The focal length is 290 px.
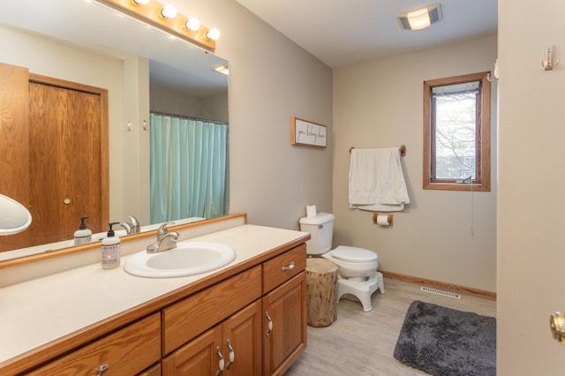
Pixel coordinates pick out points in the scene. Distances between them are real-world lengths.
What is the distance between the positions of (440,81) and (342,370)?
2.63 metres

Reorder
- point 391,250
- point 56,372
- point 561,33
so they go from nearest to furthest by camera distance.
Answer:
point 56,372, point 561,33, point 391,250

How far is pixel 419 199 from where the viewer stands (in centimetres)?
291

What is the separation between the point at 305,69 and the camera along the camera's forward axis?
2818mm

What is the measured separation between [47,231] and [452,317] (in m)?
2.69

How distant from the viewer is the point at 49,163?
115cm

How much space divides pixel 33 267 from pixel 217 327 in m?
0.70

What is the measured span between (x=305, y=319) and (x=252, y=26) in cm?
208

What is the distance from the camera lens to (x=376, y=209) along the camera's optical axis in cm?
307

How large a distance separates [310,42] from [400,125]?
1.23 meters

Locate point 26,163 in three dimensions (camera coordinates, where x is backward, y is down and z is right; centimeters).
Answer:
(-109, -9, -98)

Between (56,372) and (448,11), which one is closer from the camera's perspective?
(56,372)

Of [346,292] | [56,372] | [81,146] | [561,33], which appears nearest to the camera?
[56,372]

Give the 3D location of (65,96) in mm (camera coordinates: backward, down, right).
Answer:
(-1188, -380, -903)

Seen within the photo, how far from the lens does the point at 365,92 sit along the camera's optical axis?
313cm

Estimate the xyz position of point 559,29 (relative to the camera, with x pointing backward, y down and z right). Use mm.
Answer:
(-901, -500, 874)

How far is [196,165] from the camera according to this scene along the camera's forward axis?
1771 millimetres

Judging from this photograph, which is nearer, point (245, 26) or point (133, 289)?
point (133, 289)

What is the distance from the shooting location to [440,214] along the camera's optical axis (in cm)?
281

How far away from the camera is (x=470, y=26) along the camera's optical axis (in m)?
2.34

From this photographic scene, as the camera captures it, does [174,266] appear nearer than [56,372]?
No

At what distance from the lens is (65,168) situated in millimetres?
1195

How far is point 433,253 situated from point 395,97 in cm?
164
